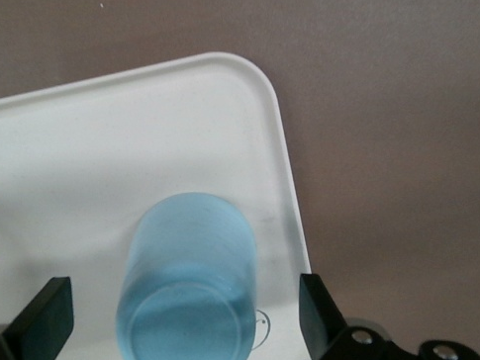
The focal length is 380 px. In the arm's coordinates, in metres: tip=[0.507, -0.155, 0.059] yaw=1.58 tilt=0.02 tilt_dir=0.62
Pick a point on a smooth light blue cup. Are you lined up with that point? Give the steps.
Smooth light blue cup: at (185, 312)
Where the gripper would land: (187, 282)
Error right in the image ≈ 0.001 m
Error up in the image ≈ 0.003 m
Image right, in the arm's axes = (cos(yaw), sin(yaw)) = (cos(1.58), sin(1.58)) = (-0.009, 1.000)
Image up, in the arm's axes = (-sin(yaw), cos(yaw)) = (-1.000, -0.009)
Move = error right × image right + error up × image up = 0.001 × (-0.009, 1.000) + 0.003 × (-1.000, -0.009) = (-0.003, 0.001) m
Goal = tip + move = (0.507, -0.155) + (-0.003, 0.001) = (0.504, -0.154) m
Length of the move = √((-0.003)² + 0.001²) = 0.003 m
Lined up (within 0.02 m)? 0.003 < 0.02, so yes
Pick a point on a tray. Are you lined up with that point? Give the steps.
Tray: at (38, 182)
Where the gripper would land: (187, 282)
Error right in the image ≈ -0.091 m
Error up in the image ≈ 0.031 m
Image right, in the arm's axes = (cos(yaw), sin(yaw)) = (cos(1.58), sin(1.58)) = (-0.009, 1.000)
Image up, in the arm's axes = (-sin(yaw), cos(yaw)) = (-1.000, -0.009)
Move = error right × image right + error up × image up = -0.091 × (-0.009, 1.000) + 0.031 × (-1.000, -0.009) = (-0.030, -0.091) m
Goal = tip + move = (0.507, -0.155) + (-0.030, -0.091) = (0.477, -0.246) m
Length of the move = √((-0.030)² + (-0.091)²) = 0.096 m
Lined up (within 0.02 m)? 0.096 ≥ 0.02, so no
